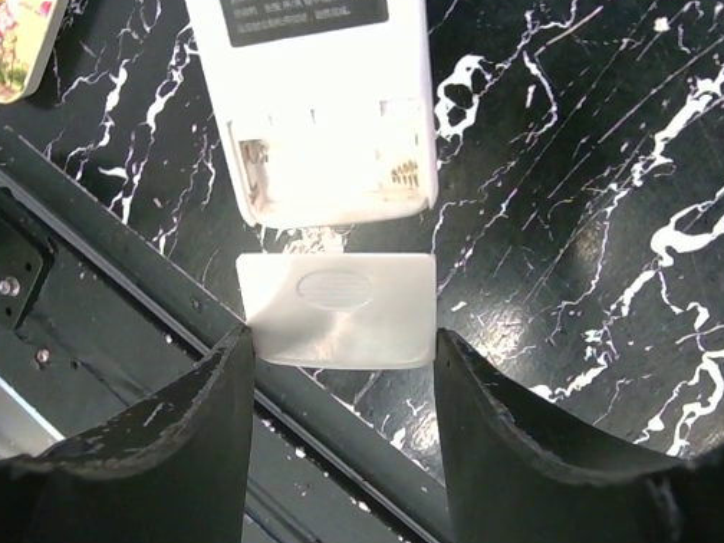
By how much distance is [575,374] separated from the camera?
11.53 inches

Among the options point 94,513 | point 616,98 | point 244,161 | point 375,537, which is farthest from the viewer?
point 375,537

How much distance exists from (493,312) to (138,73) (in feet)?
0.863

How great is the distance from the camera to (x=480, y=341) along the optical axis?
306 mm

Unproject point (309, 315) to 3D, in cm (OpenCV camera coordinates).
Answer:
(-1.4, 1.1, 14.6)

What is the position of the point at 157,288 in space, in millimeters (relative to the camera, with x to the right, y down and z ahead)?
(-137, 11, 375)

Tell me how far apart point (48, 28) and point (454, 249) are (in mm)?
295

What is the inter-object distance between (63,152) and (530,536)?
40.0cm

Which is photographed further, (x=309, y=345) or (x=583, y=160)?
(x=583, y=160)

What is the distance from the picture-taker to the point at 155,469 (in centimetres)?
6.6

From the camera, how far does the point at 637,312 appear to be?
0.280 m

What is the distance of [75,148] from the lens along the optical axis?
14.80 inches

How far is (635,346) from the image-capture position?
282 millimetres

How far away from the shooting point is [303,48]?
12.6cm

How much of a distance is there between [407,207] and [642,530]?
105mm

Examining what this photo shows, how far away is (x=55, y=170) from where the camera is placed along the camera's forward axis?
15.20 inches

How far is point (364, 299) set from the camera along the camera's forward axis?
5.57 inches

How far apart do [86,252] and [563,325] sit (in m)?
0.314

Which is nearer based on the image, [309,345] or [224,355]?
[224,355]

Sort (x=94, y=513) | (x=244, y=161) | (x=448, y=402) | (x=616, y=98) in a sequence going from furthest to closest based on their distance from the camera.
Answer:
(x=616, y=98) → (x=244, y=161) → (x=448, y=402) → (x=94, y=513)

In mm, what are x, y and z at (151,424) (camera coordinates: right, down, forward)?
(-32, 23, 84)

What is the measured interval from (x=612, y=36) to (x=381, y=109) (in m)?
0.193

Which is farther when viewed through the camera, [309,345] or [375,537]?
[375,537]
